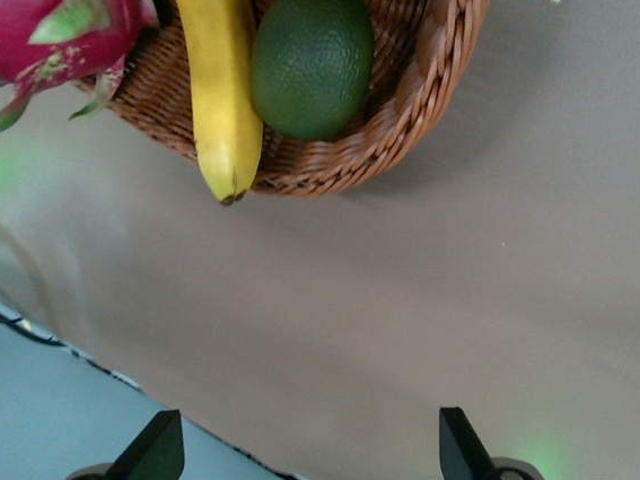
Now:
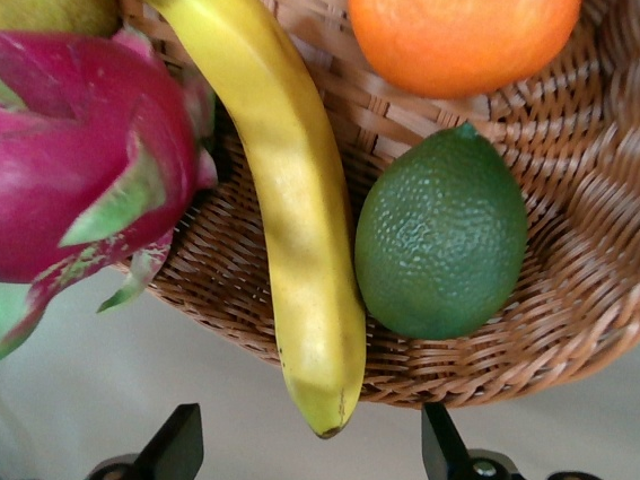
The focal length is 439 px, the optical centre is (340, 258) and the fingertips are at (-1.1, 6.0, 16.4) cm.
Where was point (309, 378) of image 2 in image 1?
[213, 159]
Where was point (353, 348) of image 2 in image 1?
[246, 140]
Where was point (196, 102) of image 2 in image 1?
out of view
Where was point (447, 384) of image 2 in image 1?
[316, 174]
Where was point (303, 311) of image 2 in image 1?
[210, 111]
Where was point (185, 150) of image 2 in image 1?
out of view
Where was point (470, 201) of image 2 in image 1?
[324, 30]
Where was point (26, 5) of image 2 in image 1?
out of view
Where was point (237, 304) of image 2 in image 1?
[179, 124]
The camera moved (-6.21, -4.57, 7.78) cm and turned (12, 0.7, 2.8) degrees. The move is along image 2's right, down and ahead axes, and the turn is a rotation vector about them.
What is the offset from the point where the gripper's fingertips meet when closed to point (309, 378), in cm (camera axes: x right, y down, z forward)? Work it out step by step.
Match in image 1: (213, 159)
Lens distortion: small
Corrected for the turn = (213, 159) rotated by (-12, -0.7, -2.8) degrees = (208, 259)
Parallax in y = 259 − 378 = -119 px
Pixels from centre = 259 − 258 = 1 px
Depth = (focal length × move down − pixels from centre × move ahead) ÷ parallax = (439 × (-4.57) − 1 × 7.78) ÷ (-119) = (-2006.23 − 7.78) ÷ (-119) = -2014.01 ÷ (-119) = 16.9 cm
Right of the camera = (x − centre x) × depth ÷ focal length = (309 − 340) × 16.9 ÷ 439 = -1.2 cm
Down from the camera = (y − centre y) × depth ÷ focal length = (378 − 258) × 16.9 ÷ 439 = 4.6 cm
From the fingertips = (right, down, depth) − fingertips = (-1.2, 4.6, 16.9) − (-1.1, 6.0, 16.4) = (-0.1, -1.4, 0.5) cm
Would closing now pinch that exact spot? maybe
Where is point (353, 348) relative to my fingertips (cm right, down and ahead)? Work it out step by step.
Match in image 1: (246, 140)
Lens distortion: small
Corrected for the turn = (246, 140) rotated by (-12, -0.7, -2.8) degrees = (240, 239)
Parallax in x = 240 − 353 = -113 px
Pixels from centre = 240 − 340 = -100 px
Depth = (focal length × move right − pixels from centre × move ahead) ÷ parallax = (439 × (-6.21) − (-100) × 7.78) ÷ (-113) = (-2726.19 − (-778)) ÷ (-113) = -1948.19 ÷ (-113) = 17.2 cm
Right of the camera = (x − centre x) × depth ÷ focal length = (353 − 340) × 17.2 ÷ 439 = 0.5 cm
Down from the camera = (y − centre y) × depth ÷ focal length = (348 − 258) × 17.2 ÷ 439 = 3.5 cm
From the fingertips = (right, down, depth) − fingertips = (0.5, 3.5, 17.2) − (-1.1, 6.0, 16.4) = (1.6, -2.5, 0.8) cm
Would closing now pinch that exact spot? no
